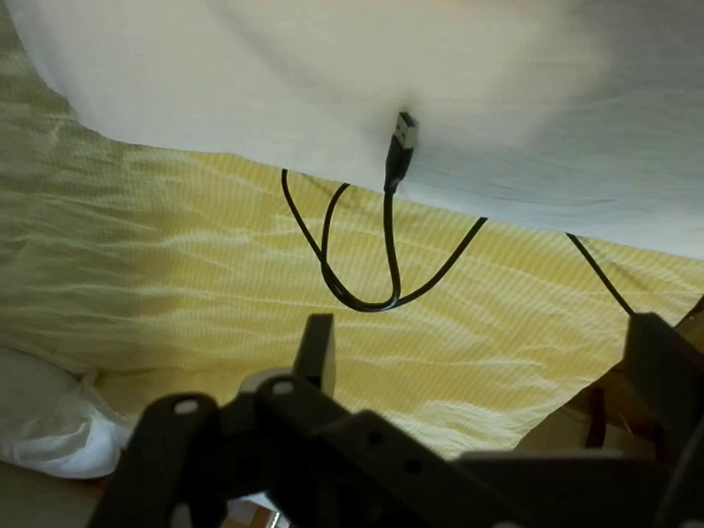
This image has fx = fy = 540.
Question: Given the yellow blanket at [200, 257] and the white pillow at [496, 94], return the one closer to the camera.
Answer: The white pillow.

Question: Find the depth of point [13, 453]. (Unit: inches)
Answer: ~43.5in.

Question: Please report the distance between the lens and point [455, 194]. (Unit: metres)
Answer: ~0.288m.

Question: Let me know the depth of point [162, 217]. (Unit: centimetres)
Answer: ~67.9cm.

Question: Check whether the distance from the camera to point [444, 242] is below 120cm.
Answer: Yes.

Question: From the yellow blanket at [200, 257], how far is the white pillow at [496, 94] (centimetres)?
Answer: ~54.7cm.

